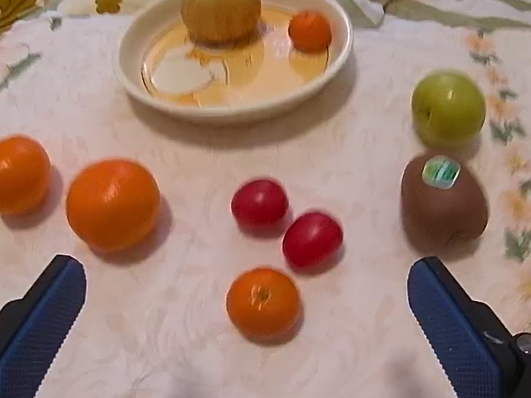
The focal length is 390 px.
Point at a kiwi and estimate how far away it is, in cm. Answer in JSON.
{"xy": [443, 203], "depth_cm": 18.6}
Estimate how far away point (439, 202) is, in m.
0.188
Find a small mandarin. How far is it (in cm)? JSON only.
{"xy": [309, 31], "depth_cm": 30.8}
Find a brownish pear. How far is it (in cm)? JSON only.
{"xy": [220, 9], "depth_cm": 30.8}
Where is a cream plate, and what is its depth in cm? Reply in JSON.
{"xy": [238, 111], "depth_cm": 24.6}
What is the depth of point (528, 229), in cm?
20.5
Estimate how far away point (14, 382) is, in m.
0.061
